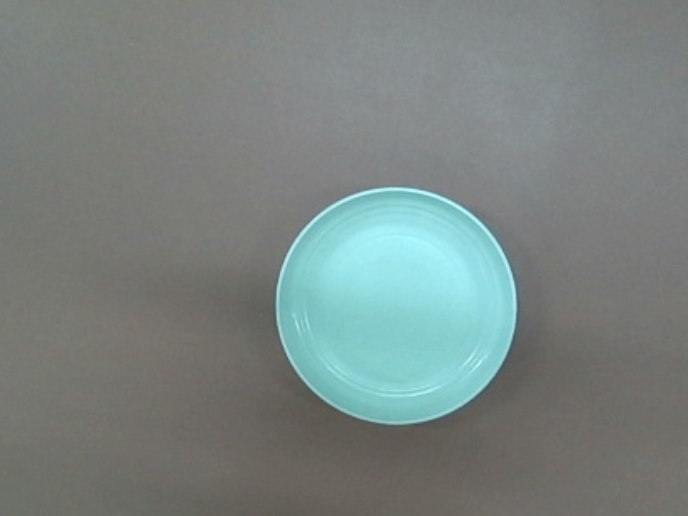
[request] Grasp planning: width of the green plate?
[reply] 0.195 m
